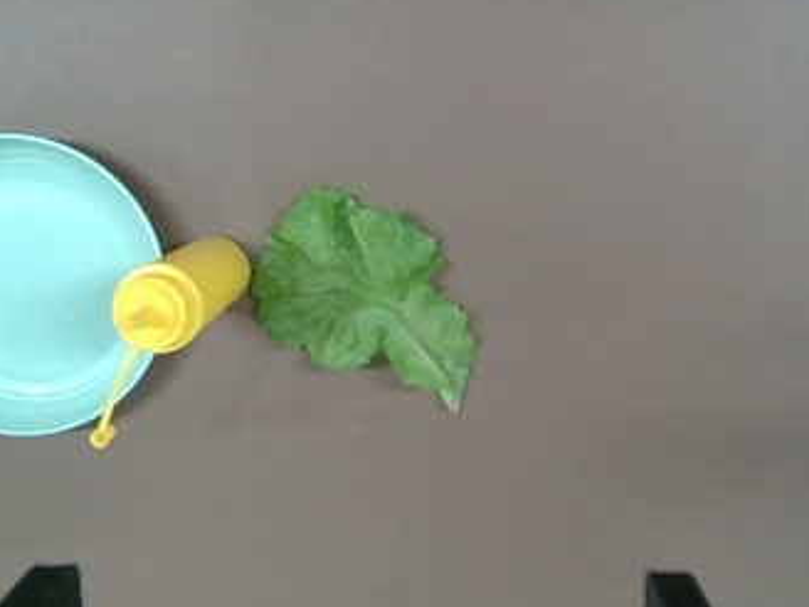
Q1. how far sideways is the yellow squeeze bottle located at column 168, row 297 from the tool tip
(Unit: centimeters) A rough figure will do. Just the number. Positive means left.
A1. 12

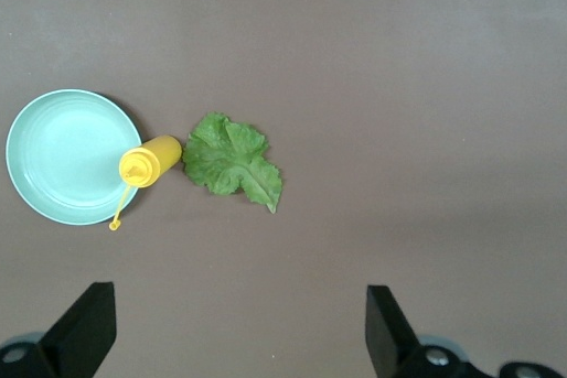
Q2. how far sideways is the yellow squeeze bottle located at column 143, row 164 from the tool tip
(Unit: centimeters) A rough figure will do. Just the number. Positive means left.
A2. 13

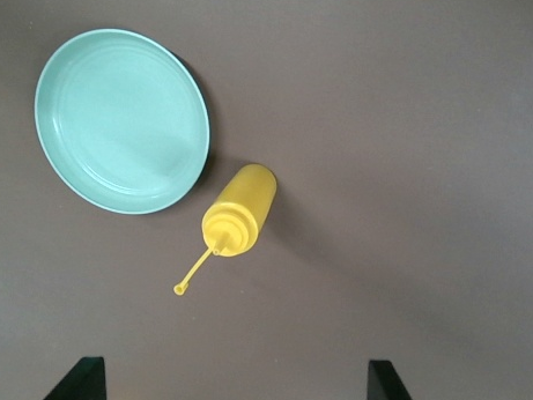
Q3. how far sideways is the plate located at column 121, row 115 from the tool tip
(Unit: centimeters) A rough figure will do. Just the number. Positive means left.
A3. 15

